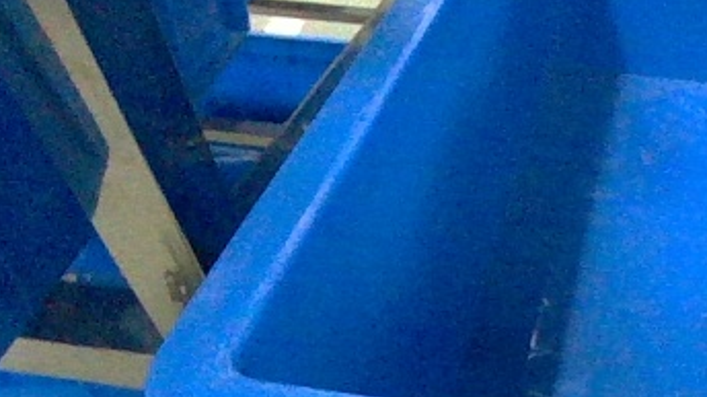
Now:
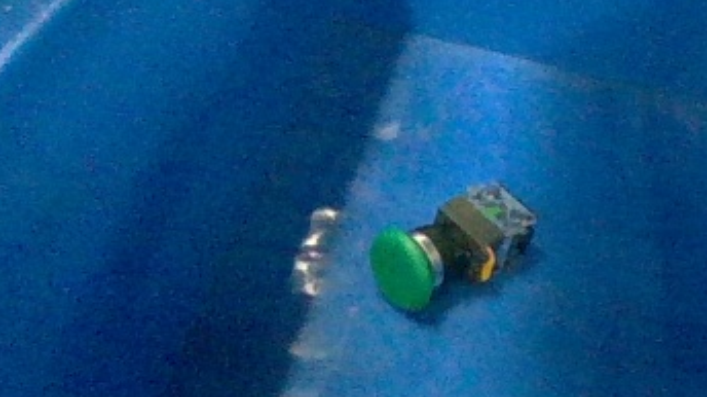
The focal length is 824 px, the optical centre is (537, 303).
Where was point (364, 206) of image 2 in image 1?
[605, 224]
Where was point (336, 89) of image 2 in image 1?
[565, 128]
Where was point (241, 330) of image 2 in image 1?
[513, 332]
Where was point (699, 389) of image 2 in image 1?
out of view
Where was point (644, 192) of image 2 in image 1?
out of view
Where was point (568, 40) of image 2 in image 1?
out of view
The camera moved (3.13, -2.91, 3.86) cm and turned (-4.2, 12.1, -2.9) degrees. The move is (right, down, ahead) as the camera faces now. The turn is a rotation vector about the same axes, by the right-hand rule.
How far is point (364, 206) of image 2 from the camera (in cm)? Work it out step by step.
Same point in image 1: (605, 224)
Lens distortion: small
Corrected for the turn = (605, 224) rotated by (4.2, -12.1, 2.9) degrees = (436, 161)
Disparity in x = 436 - 364 = 72 px
Pixels from centre = 436 - 537 = -101 px
Depth = (focal length * move right - pixels from centre * move ahead) / disparity = (824 * 3.13 - (-101) * 3.86) / 72 = (2579.12 - (-389.86)) / 72 = 2968.98 / 72 = 41.2 cm
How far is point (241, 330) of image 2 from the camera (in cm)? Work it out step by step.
Same point in image 1: (513, 332)
Lens distortion: small
Corrected for the turn = (513, 332) rotated by (4.2, -12.1, 2.9) degrees = (335, 266)
Disparity in x = 335 - 241 = 94 px
Pixels from centre = 335 - 537 = -202 px
Depth = (focal length * move right - pixels from centre * move ahead) / disparity = (824 * 3.13 - (-202) * 3.86) / 94 = (2579.12 - (-779.72)) / 94 = 3358.84 / 94 = 35.7 cm
